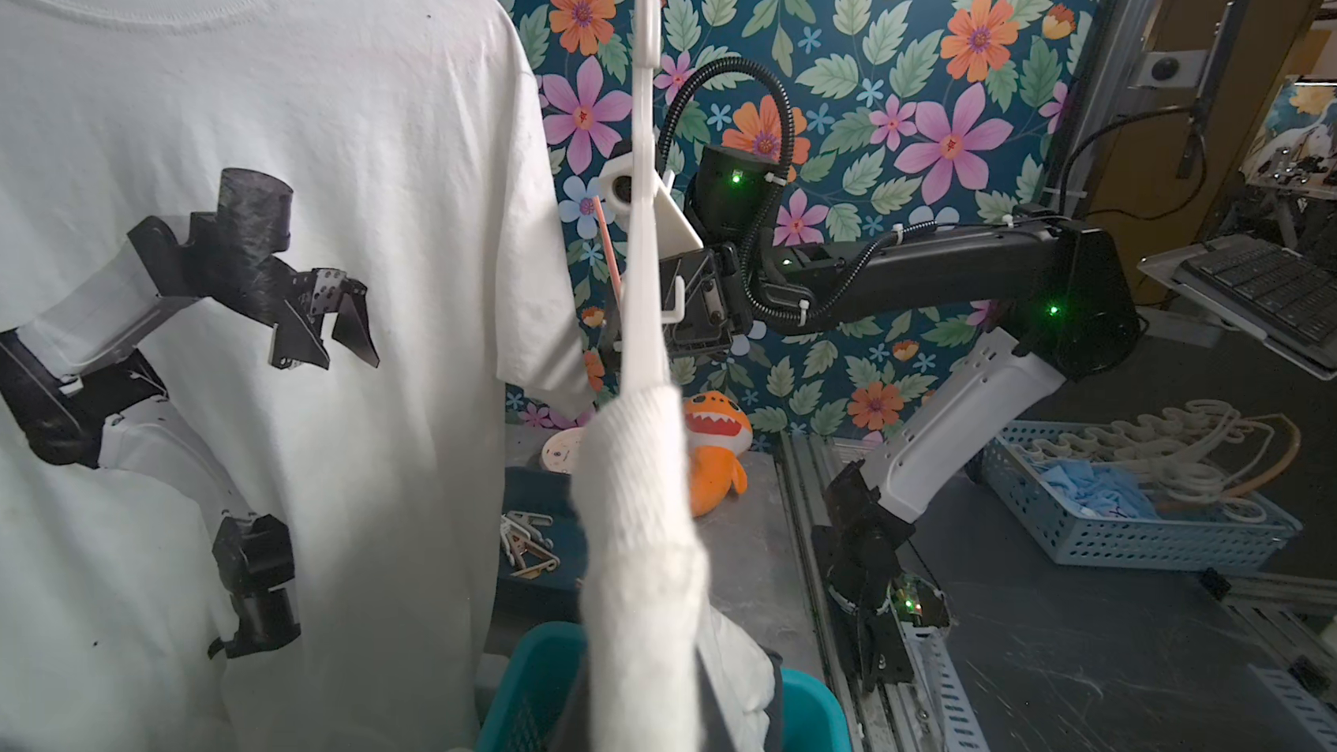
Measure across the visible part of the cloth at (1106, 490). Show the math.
Real span ≈ 13.2 cm
Edge pixels: (1044, 482), (1145, 495)
Span in the image = √((1145 - 1044)² + (495 - 482)²) = 102 px
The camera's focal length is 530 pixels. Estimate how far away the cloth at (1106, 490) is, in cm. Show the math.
Distance = focal length × real span / span in the image = 530 × 13.2 / 102 = 68.6 cm
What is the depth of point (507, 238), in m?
0.362
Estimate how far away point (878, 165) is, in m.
0.756
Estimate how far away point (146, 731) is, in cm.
31.3
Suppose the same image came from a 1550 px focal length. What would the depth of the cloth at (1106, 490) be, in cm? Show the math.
Distance = focal length × real span / span in the image = 1550 × 13.2 / 102 = 200.6 cm
